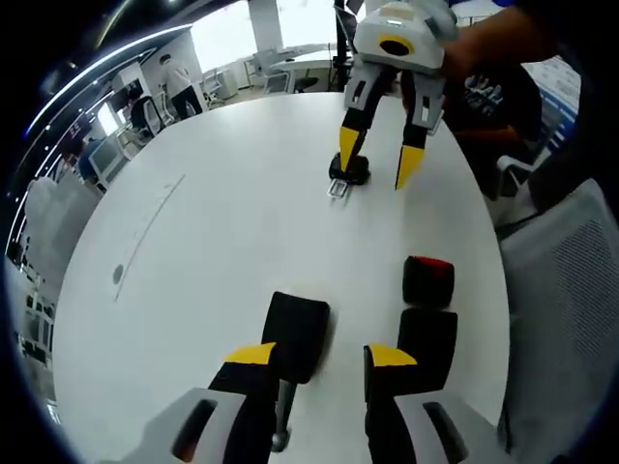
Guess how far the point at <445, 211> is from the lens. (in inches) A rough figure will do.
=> I'd estimate 9 inches.
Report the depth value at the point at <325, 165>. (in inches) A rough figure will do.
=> The camera is 11 inches from the point at <325, 165>.
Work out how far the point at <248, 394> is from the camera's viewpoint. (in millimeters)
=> I'd estimate 55 millimeters.
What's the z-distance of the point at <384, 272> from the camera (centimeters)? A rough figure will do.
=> Roughly 20 centimeters from the viewpoint.
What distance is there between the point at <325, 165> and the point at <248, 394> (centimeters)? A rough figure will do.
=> Estimated: 29 centimeters.
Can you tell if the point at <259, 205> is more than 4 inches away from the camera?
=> Yes
